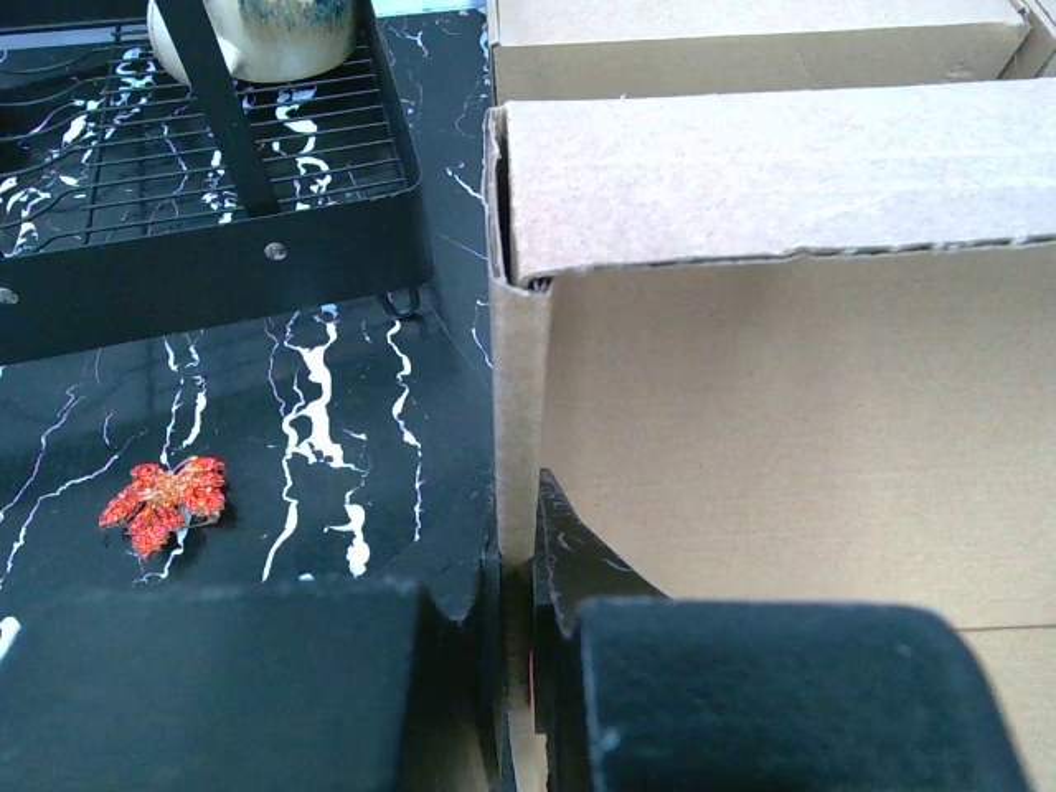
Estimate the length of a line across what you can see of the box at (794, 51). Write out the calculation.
True size ~ 25.7 cm
Opposite edges: (492, 51), (1015, 51)
Size in pixels = 1015 - 492 = 523 px
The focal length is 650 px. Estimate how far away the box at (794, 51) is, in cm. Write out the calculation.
Depth = focal length * true size / size in pixels = 650 * 25.7 / 523 = 31.9 cm
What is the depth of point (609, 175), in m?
0.088
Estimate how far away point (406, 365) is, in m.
0.286
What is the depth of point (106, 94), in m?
0.386
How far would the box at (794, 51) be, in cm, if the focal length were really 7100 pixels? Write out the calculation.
Depth = focal length * true size / size in pixels = 7100 * 25.7 / 523 = 348.9 cm
